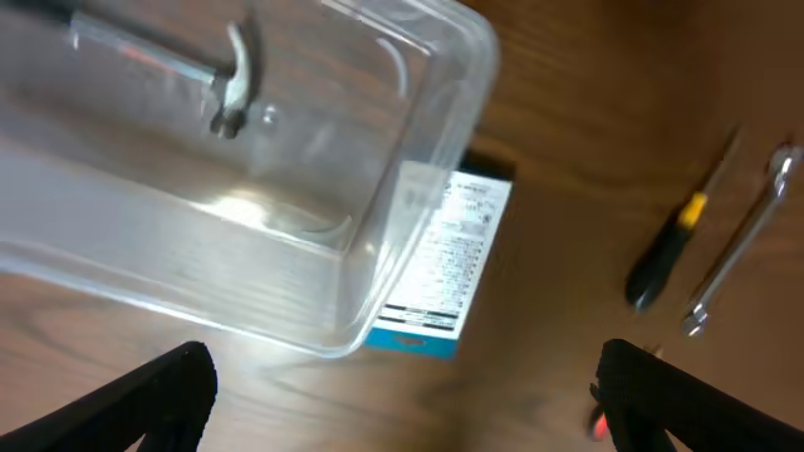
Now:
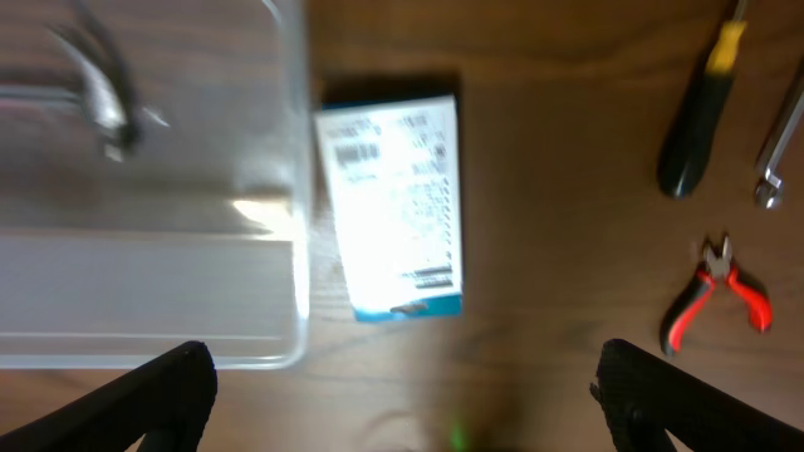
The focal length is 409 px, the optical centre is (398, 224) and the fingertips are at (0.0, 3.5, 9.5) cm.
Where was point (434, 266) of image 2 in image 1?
[444, 310]
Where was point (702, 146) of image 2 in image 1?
[663, 274]
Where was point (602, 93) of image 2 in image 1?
[604, 214]
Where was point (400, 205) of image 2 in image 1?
[439, 251]
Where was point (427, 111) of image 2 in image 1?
[490, 186]
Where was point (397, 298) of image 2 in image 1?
[403, 329]
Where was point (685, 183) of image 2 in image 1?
[645, 299]
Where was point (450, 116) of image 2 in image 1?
[505, 195]
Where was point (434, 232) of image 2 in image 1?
[456, 282]
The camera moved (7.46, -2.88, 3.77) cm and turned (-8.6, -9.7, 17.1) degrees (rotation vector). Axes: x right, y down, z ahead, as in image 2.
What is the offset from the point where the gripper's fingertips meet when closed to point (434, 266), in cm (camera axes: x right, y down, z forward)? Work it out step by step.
Same point in image 1: (444, 310)
Lens distortion: small
Without the rotation = (444, 310) rotated by (8.6, 9.7, -17.1) degrees = (529, 222)
Shift in x = 529 - 434 = 95 px
Pixels from centre = 529 - 398 = 131 px
Depth = (focal length * move right - pixels from centre * move ahead) / shift = (409 * 7.46 - 131 * 3.77) / 95 = (3051.14 - 493.87) / 95 = 2557.27 / 95 = 26.9 cm
Right of the camera = (x - centre x) * depth / focal length = (434 - 398) * 26.9 / 409 = 2.4 cm
Down from the camera = (y - centre y) * depth / focal length = (266 - 224) * 26.9 / 409 = 2.8 cm
From the fingertips = (right, down, depth) - fingertips = (2.4, 2.8, 26.9) - (0.0, 3.5, 9.5) = (2.4, -0.7, 17.4) cm
Between the fingers? no
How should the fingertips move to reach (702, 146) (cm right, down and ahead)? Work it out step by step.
Same point in image 1: (663, 274)
Lens distortion: small
Without the rotation = (663, 274) rotated by (8.6, 9.7, -17.1) degrees = (771, 112)
Shift in x = 771 - 702 = 69 px
Pixels from centre = 771 - 398 = 373 px
Depth = (focal length * move right - pixels from centre * move ahead) / shift = (409 * 7.46 - 373 * 3.77) / 69 = (3051.14 - 1406.21) / 69 = 1644.93 / 69 = 23.8 cm
Right of the camera ~ 18.0 cm
Down from the camera ~ -4.6 cm
From the fingertips = (right, down, depth) - fingertips = (18.0, -4.6, 23.8) - (0.0, 3.5, 9.5) = (18.0, -8.1, 14.3) cm
Between the fingers? no
